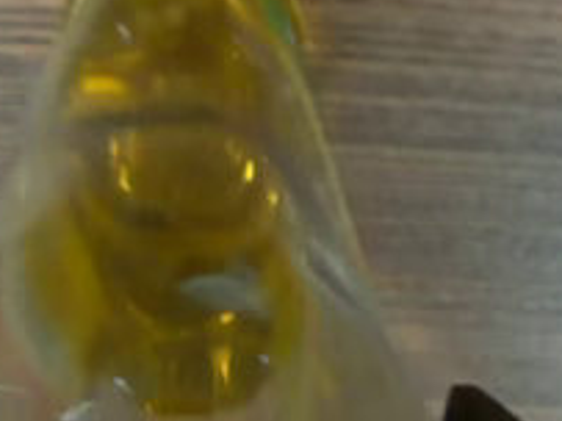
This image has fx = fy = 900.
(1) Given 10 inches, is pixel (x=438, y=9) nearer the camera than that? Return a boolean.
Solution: True
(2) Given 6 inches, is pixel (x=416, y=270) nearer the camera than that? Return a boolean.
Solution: False
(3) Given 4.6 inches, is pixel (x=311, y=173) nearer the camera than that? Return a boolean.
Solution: False
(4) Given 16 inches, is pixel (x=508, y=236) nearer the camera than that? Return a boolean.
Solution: True
